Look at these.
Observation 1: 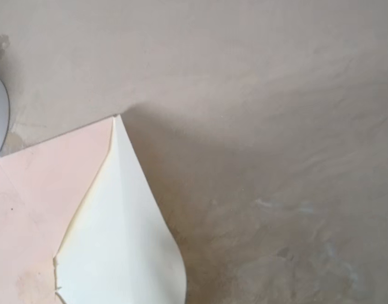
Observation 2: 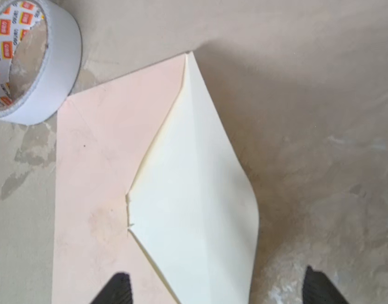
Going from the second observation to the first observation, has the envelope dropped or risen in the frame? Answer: dropped
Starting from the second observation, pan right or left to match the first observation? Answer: right
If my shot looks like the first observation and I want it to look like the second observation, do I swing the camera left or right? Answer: left
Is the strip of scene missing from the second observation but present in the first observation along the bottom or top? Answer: top
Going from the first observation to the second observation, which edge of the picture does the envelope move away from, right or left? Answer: left
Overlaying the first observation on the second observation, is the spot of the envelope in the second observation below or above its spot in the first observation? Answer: above
